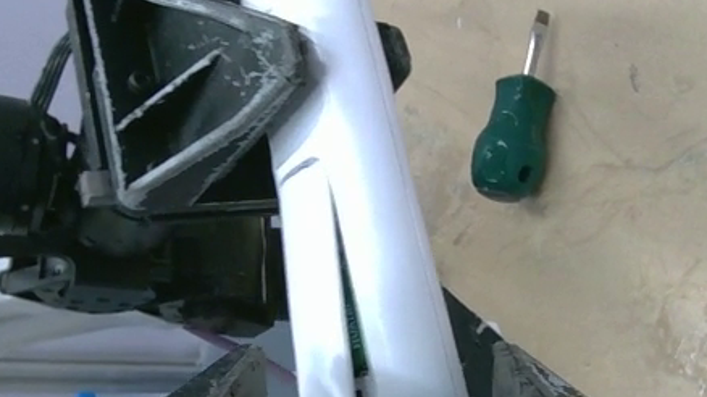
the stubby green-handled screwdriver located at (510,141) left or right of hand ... right
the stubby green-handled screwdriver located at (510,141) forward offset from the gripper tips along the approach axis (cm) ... 17.7
